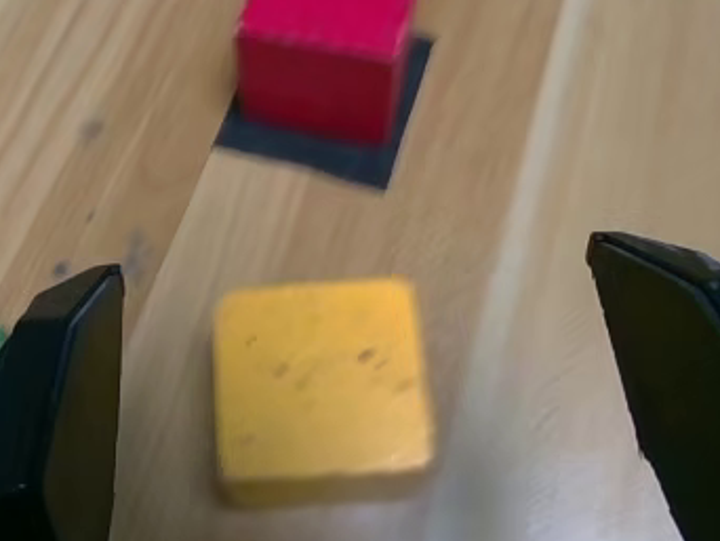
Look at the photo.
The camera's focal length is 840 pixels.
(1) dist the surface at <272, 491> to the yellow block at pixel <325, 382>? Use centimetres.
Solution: 2.6
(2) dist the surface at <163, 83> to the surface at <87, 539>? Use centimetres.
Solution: 16.9
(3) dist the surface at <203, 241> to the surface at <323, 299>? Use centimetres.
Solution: 5.3
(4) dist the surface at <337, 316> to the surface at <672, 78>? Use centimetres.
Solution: 13.0
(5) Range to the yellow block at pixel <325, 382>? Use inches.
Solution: 6.6
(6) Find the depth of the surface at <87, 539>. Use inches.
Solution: 3.4
